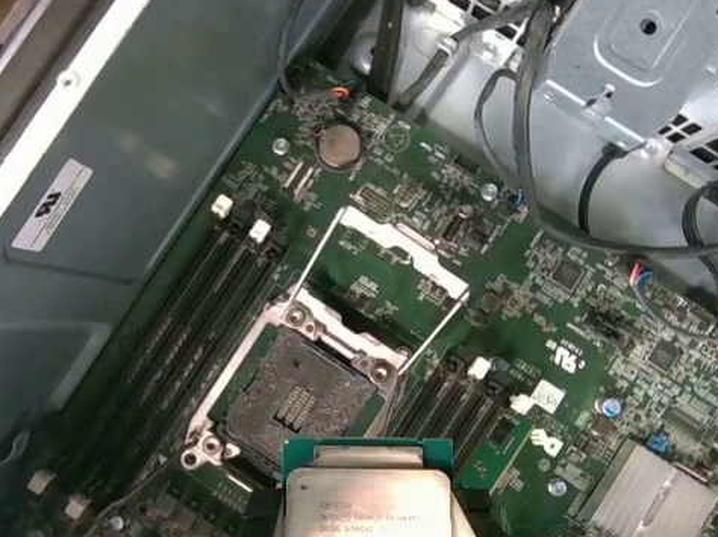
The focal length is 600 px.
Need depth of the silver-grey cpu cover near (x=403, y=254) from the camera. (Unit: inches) 11.2 in.
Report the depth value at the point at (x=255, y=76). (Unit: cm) 25.9 cm.
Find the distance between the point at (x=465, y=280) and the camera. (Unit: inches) 11.2 in.
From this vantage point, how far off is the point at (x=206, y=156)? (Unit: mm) 263 mm.
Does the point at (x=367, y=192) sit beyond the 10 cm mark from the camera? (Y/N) Y.
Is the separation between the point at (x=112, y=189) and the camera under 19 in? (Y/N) Y.
